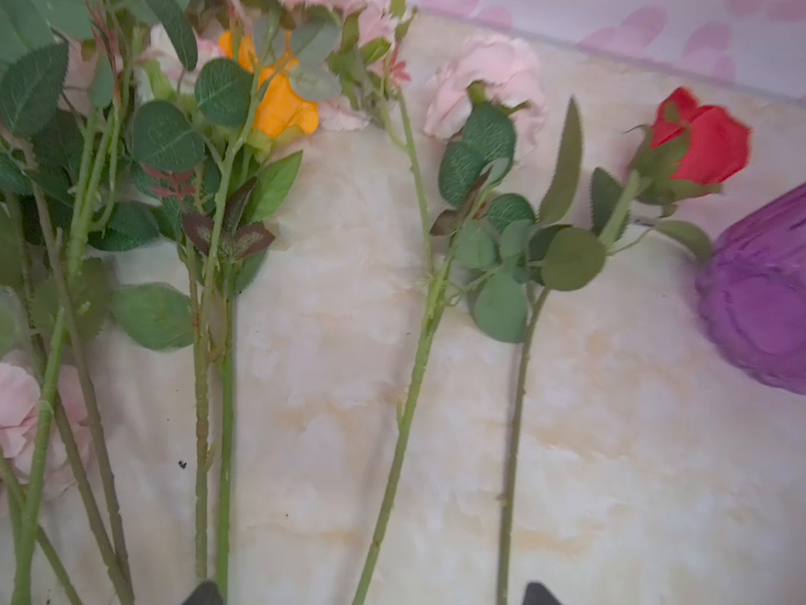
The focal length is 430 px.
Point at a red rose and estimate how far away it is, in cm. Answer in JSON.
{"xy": [720, 143], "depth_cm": 25.2}
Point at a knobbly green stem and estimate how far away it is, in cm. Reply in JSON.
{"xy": [525, 357], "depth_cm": 23.5}
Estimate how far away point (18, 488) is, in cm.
17.3
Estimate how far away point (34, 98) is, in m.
0.206
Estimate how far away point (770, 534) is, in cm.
22.2
